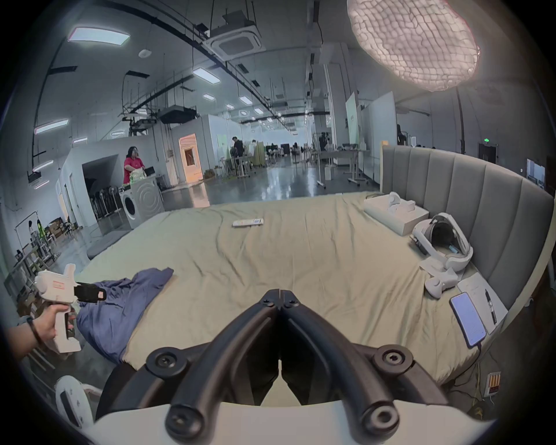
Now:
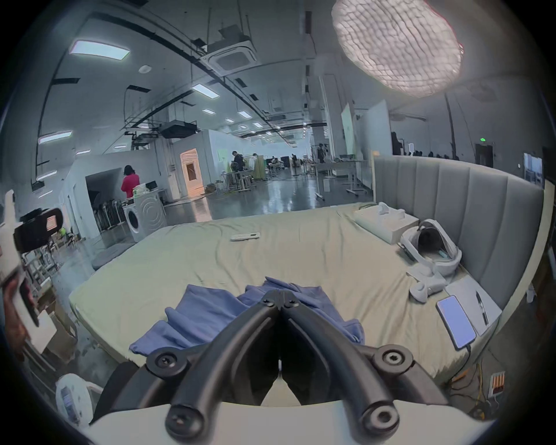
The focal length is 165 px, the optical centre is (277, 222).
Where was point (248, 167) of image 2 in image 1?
[247, 153]
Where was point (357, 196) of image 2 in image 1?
[358, 185]
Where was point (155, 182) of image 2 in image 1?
[153, 167]
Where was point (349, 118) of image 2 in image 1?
[354, 107]
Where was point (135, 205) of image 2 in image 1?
[132, 191]
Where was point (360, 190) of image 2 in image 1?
[361, 180]
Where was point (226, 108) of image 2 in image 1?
[227, 93]
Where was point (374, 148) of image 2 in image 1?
[379, 138]
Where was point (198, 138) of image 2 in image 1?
[197, 124]
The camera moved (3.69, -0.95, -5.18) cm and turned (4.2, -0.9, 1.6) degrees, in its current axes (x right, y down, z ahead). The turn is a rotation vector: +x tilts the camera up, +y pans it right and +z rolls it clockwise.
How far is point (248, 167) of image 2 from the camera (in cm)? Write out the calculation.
In image 1: (247, 153)
Lens distortion: small
With the camera's turn undone = (247, 153) rotated by (-4.2, 0.9, -1.6) degrees = (249, 168)
Disparity in x = 249 − 248 = 1 px, too small to triangulate
Depth ≈ 686.6 cm
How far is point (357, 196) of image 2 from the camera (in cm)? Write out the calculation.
In image 1: (358, 185)
Lens distortion: too large to triangulate
Depth ≈ 320.4 cm
